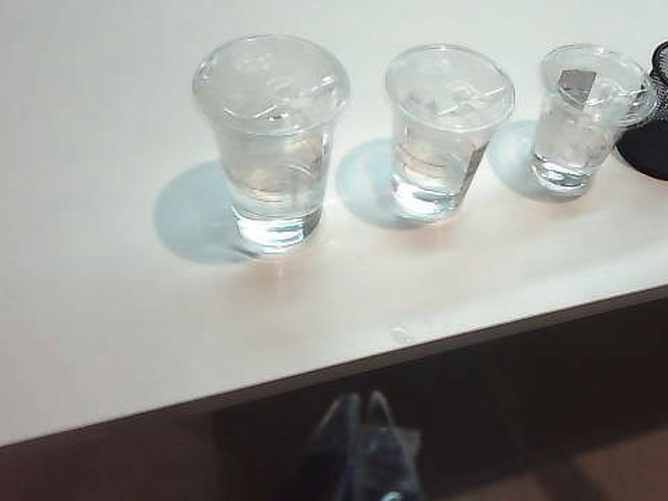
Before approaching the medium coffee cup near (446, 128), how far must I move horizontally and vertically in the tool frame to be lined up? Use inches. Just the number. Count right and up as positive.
(0.8, -4.3)

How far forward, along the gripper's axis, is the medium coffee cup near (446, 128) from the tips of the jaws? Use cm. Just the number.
33.1

